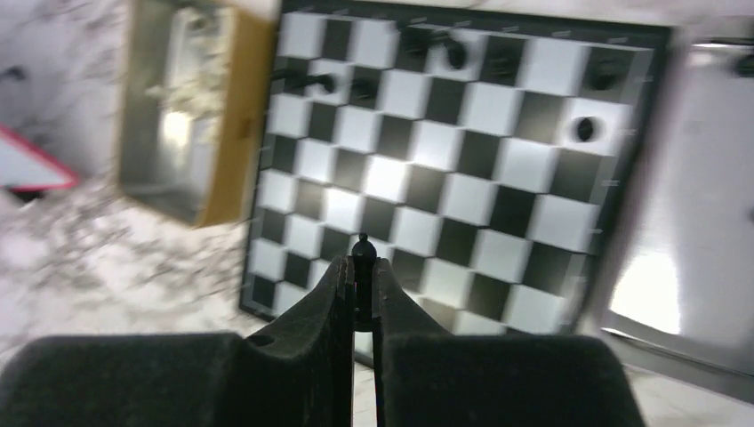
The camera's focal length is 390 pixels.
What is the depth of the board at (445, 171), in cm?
29.6
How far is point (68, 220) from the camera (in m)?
0.48
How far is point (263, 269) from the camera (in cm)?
35.1
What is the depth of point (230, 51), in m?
0.30
